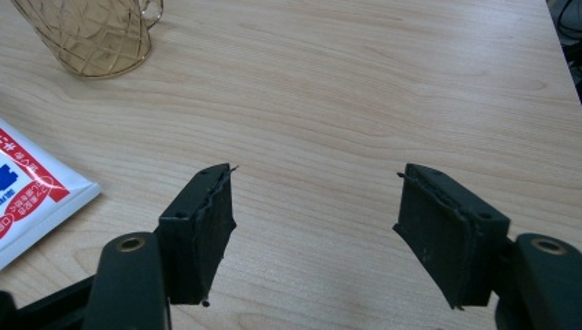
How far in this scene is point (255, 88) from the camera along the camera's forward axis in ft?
0.729

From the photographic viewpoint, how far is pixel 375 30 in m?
0.269

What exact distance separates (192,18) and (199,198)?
262 millimetres

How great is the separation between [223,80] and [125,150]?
86mm

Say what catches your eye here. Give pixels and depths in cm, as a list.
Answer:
- cup (89, 35): 20.5 cm

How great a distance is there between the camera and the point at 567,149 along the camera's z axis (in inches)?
7.47

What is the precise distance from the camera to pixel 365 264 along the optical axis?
14.7 cm

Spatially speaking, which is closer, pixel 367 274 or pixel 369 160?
pixel 367 274

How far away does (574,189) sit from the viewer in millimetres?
173

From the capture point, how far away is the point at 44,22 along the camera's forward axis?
19.6 cm

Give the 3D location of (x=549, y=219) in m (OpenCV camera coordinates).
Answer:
(0.141, 0.030, 0.161)

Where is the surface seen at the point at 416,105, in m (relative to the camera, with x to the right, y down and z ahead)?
(0.090, -0.043, 0.213)

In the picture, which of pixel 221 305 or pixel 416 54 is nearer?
pixel 221 305

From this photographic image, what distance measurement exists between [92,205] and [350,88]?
183 millimetres

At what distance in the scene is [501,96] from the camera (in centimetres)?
21.9

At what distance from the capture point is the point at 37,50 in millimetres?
250

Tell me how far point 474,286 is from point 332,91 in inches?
6.76

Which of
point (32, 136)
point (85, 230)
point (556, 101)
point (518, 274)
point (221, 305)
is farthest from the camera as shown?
point (556, 101)
